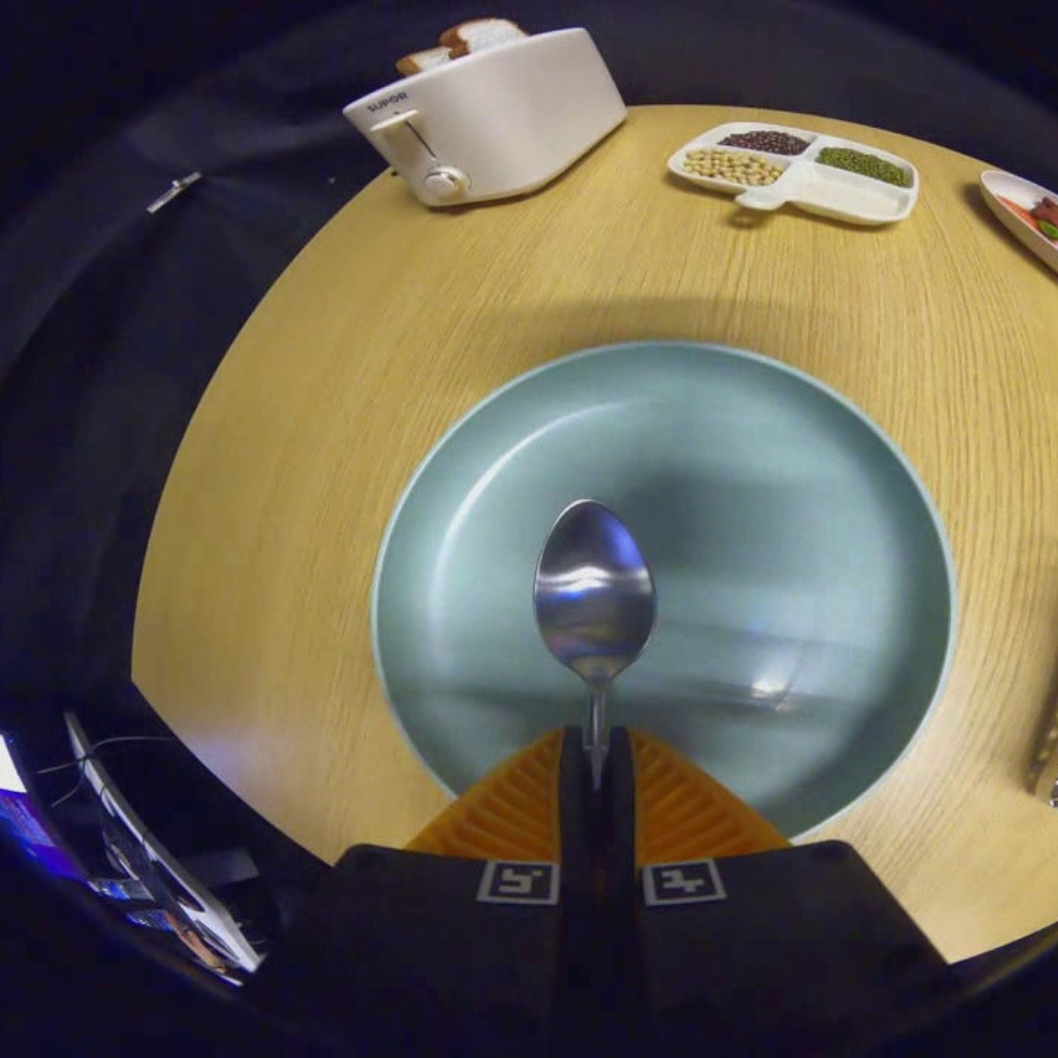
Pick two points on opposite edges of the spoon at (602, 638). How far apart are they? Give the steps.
Real span: about 3.4 cm
Edge pixels: (554, 655), (654, 620)
Span in the image = sqrt((654 - 554)^2 + (655 - 620)^2) = 106 px
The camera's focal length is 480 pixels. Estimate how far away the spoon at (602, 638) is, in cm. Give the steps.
Distance = focal length * real span / span in the image = 480 * 3.4 / 106 = 15.4 cm
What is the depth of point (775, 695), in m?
0.147
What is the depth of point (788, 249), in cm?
19.5
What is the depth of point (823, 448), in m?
0.157
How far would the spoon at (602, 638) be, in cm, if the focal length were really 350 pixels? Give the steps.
Distance = focal length * real span / span in the image = 350 * 3.4 / 106 = 11.2 cm
